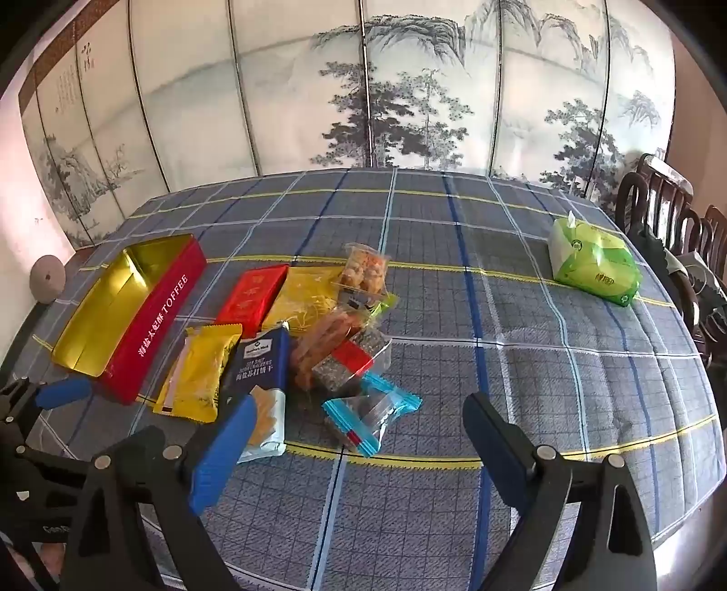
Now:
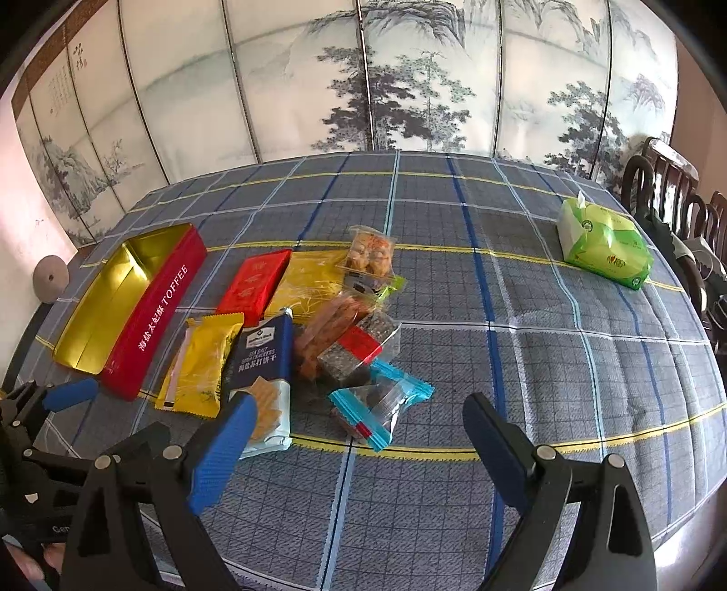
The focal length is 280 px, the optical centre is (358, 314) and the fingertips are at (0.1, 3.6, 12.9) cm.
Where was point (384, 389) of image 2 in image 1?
[374, 400]
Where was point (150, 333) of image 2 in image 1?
[150, 340]
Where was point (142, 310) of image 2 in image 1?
[142, 317]
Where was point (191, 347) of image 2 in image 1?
[191, 355]
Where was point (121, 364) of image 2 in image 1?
[120, 368]
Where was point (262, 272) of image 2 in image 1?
[261, 286]
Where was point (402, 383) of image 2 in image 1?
[392, 394]
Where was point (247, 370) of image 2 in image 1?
[244, 379]
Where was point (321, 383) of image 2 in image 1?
[315, 394]
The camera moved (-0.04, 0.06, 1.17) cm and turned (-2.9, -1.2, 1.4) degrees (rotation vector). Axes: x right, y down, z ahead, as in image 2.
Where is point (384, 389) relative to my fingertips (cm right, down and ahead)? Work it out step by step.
In image 1: (374, 400)
Lens distortion: small
Corrected for the turn = (374, 400) rotated by (2.9, 1.2, -1.4) degrees = (382, 384)
Shift in y = 384 - 389 = -5 px, too small to triangulate
Depth by eye ≈ 15.4 cm
Right of the camera = (x - centre x) * depth / focal length = (384 - 358) * 15.4 / 280 = 1.4 cm
Down from the camera = (y - centre y) * depth / focal length = (389 - 314) * 15.4 / 280 = 4.1 cm
From the fingertips = (right, down, depth) - fingertips = (1.4, 4.1, 15.4) - (0.1, 3.6, 12.9) = (1.3, 0.5, 2.5) cm
Would closing now pinch that exact spot? no
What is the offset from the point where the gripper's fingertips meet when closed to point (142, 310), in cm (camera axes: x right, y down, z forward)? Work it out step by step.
In image 1: (142, 317)
Lens distortion: too large to triangulate
Depth by eye ≈ 22.7 cm
Right of the camera ≈ -22.4 cm
Down from the camera ≈ -0.4 cm
From the fingertips = (right, down, depth) - fingertips = (-22.4, -0.4, 22.7) - (0.1, 3.6, 12.9) = (-22.5, -4.0, 9.8) cm
Would closing now pinch that exact spot? no
